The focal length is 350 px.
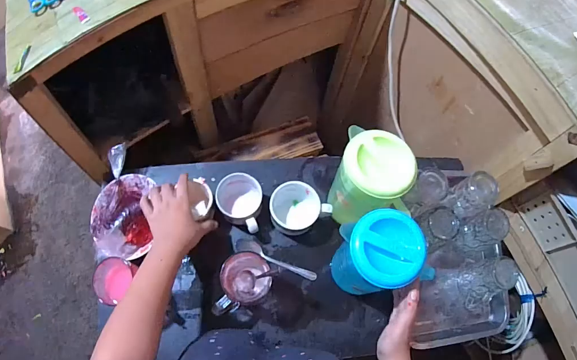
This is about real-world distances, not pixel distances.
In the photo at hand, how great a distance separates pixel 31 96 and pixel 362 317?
2.325 ft

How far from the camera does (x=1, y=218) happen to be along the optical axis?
1.20 meters

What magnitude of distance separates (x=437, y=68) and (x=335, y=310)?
57.8 cm

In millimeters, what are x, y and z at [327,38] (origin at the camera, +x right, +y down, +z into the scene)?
(96, -381, 881)

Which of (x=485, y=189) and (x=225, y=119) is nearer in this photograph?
(x=485, y=189)

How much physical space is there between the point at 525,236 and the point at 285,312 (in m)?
0.60

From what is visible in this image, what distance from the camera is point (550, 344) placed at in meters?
0.95

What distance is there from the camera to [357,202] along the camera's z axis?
0.52 m

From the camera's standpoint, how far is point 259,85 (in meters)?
0.97

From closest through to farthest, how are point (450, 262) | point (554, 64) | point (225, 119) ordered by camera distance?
1. point (554, 64)
2. point (450, 262)
3. point (225, 119)

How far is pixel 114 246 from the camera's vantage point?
0.55 meters

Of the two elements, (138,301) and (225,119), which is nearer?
(138,301)

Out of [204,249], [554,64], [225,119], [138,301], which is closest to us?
[138,301]

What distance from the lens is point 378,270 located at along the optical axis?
44.2cm

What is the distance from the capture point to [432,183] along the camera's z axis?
566 mm

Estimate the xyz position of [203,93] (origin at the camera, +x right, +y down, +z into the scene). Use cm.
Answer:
(-19.1, -19.7, 75.7)

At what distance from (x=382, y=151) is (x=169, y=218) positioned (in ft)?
1.08

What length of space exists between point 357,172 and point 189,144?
0.58 m

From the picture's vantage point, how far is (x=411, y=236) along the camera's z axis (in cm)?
45.4

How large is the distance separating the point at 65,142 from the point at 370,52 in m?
0.77

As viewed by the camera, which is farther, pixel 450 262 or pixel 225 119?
pixel 225 119

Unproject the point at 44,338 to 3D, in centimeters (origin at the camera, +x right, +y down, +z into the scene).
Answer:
(-104.6, 60.7, 109.3)

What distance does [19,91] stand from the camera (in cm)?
42.7
